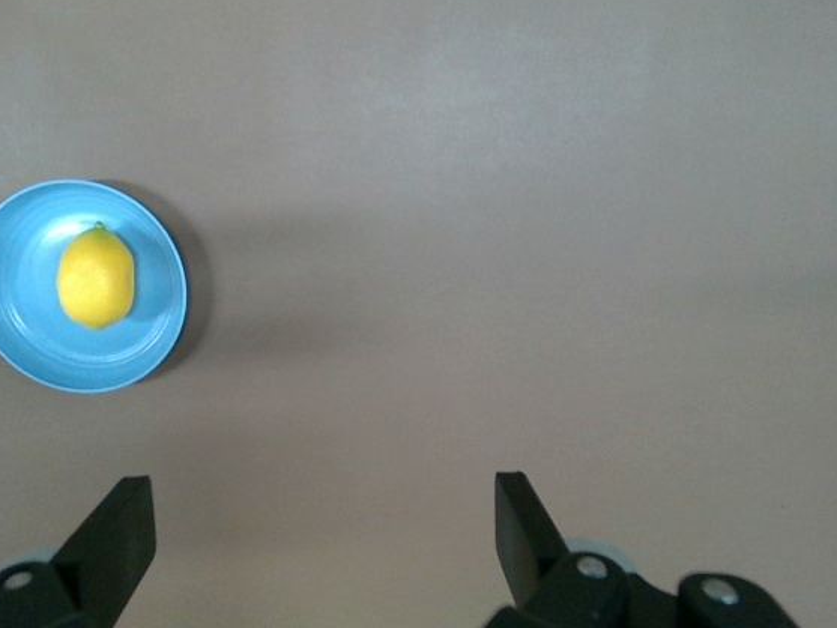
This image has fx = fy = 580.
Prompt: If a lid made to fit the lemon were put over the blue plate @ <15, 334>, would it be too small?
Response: Yes

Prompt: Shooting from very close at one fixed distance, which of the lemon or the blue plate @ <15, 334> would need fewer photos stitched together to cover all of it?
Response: The lemon

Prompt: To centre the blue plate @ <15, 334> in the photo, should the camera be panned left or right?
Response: Left

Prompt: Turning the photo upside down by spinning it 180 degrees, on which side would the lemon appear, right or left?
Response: Right

